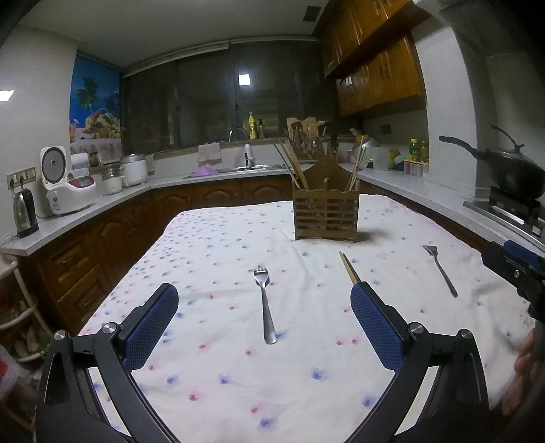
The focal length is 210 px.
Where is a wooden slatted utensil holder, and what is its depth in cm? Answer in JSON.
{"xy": [324, 211], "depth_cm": 43.9}
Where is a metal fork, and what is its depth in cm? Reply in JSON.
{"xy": [260, 274], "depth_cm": 35.0}
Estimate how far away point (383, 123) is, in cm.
151.2
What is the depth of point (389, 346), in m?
0.061
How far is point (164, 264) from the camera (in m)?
0.398
